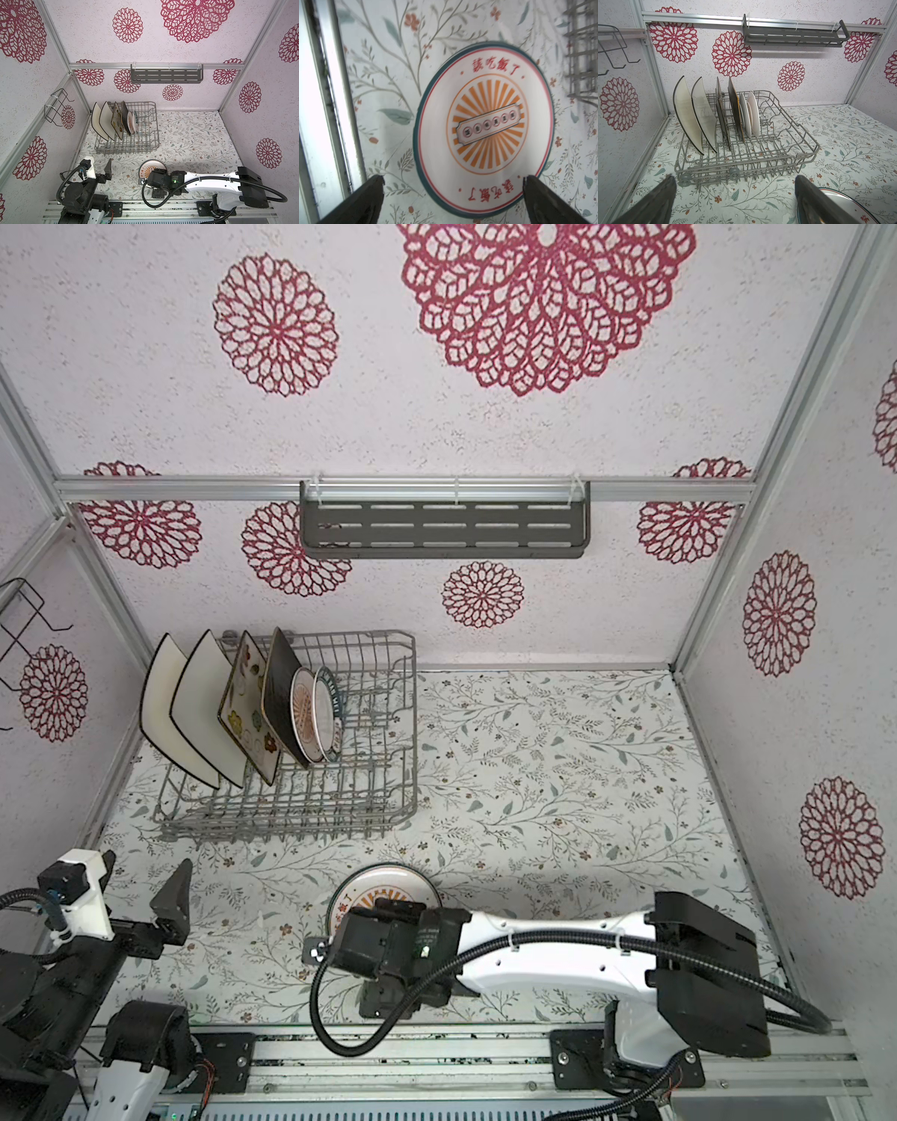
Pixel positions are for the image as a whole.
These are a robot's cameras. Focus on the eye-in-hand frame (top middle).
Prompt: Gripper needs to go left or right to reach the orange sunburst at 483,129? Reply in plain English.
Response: Compared with the jaws, the orange sunburst at 483,129 is off to the right.

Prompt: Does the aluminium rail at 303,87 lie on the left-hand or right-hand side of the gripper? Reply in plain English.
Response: The side of the gripper that the aluminium rail at 303,87 is on is the left.

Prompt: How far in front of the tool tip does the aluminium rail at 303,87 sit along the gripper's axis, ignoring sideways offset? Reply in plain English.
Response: For the fingertips to be even with the aluminium rail at 303,87, the arm must advance 6.0 cm.

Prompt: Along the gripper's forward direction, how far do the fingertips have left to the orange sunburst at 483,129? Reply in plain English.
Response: The along-axis distance from the fingertips to the orange sunburst at 483,129 works out to 7.8 cm.

